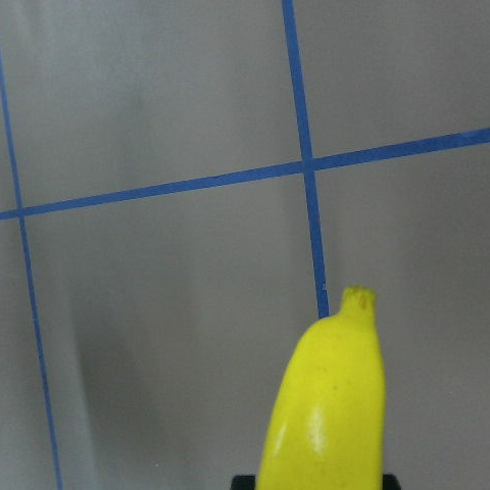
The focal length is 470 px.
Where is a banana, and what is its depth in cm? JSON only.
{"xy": [324, 443], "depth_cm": 13.6}
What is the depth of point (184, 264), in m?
0.47
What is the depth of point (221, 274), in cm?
45.2
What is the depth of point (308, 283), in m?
0.41
